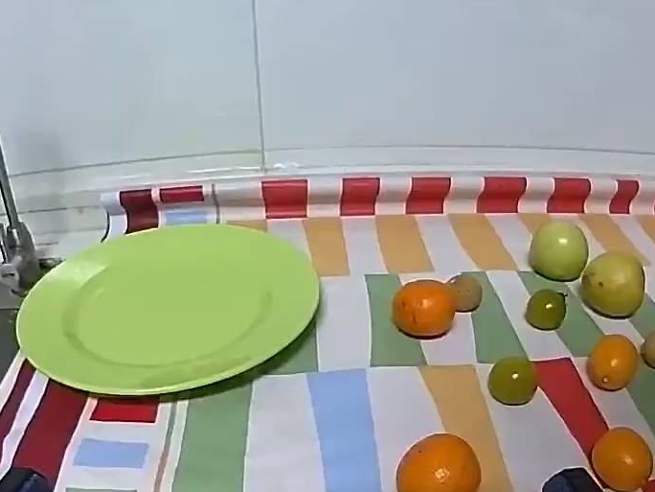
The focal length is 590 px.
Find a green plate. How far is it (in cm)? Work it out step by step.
Position in the image: (172, 308)
Endpoints: (18, 337), (318, 282)
Apparent size = √((318 − 18)² + (337 − 282)²) = 305 px
True size ≈ 21.7 cm
Depth = focal length × true size ÷ apparent size = 590 × 21.7 ÷ 305 = 42.0 cm
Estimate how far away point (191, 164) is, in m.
0.548
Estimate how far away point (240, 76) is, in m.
0.503
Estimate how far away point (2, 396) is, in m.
0.355
